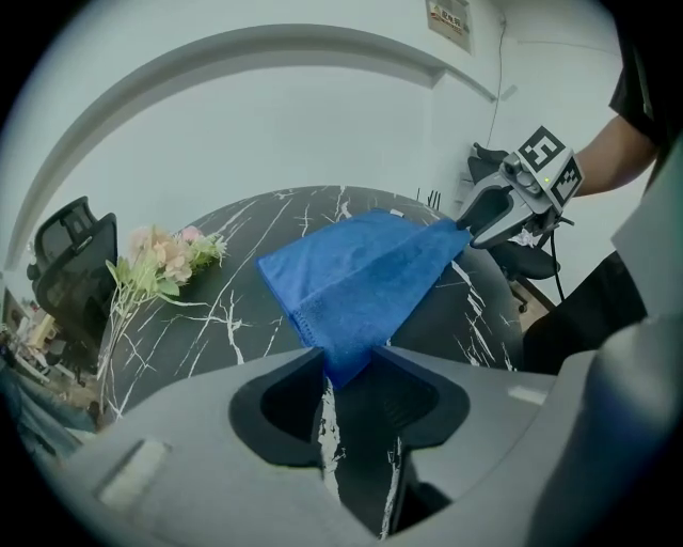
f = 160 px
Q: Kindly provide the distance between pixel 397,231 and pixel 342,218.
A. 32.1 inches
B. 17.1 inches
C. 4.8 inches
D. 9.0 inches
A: C.
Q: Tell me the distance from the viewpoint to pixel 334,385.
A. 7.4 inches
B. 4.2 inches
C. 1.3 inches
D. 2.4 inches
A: B.
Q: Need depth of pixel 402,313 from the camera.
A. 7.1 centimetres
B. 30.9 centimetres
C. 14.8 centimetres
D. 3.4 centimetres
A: C.
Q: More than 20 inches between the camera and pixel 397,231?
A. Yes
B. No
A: B.
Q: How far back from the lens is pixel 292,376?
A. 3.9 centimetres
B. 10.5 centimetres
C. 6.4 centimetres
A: C.
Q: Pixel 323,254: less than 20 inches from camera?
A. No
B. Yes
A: B.
